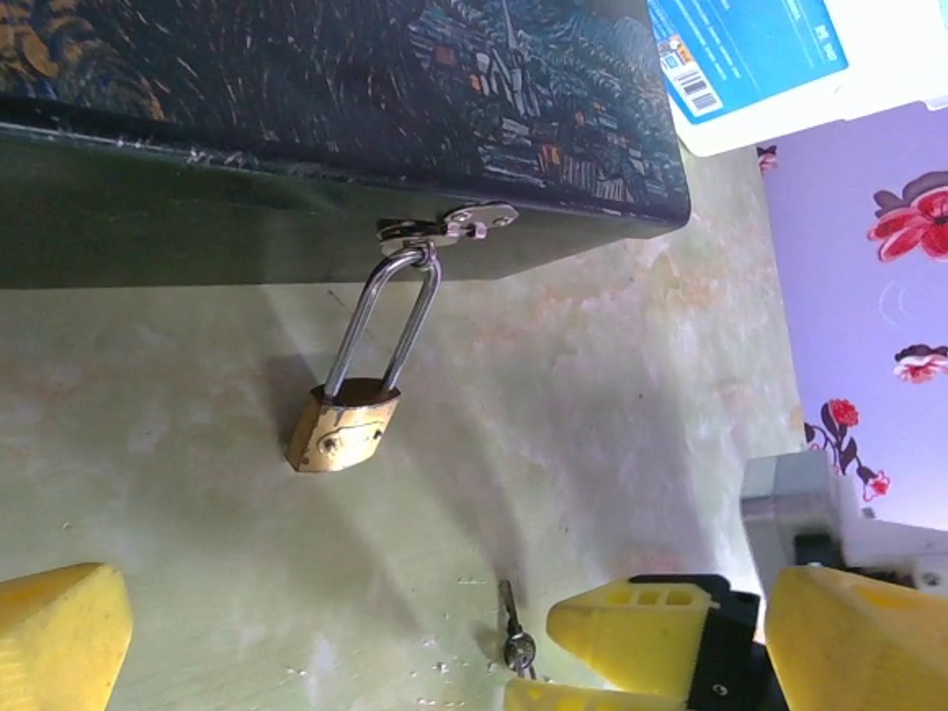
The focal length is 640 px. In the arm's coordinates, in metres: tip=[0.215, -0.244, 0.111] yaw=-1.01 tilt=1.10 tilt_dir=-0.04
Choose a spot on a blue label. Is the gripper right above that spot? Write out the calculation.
Blue label: at (741, 36)
Going straight down, the gripper lands at: (152, 557)
Offset right in the picture ≈ 0.278 m
Offset up in the picture ≈ 0.312 m
Picture right, in the arm's axes = (cos(yaw), sin(yaw)) = (cos(-1.01), sin(-1.01)) = (0.532, -0.847)
Picture up, in the arm's axes = (-sin(yaw), cos(yaw)) = (0.847, 0.532)
Move = offset right * picture right + offset up * picture up = 0.278 * (0.532, -0.847) + 0.312 * (0.847, 0.532) = (0.412, -0.069) m
Target = tip + move = (0.215, -0.244) + (0.412, -0.069) = (0.627, -0.313) m
Length of the move = sqrt(0.412^2 + (-0.069)^2) = 0.418 m
Lined up (within 0.02 m)? 0.418 >= 0.02, so no
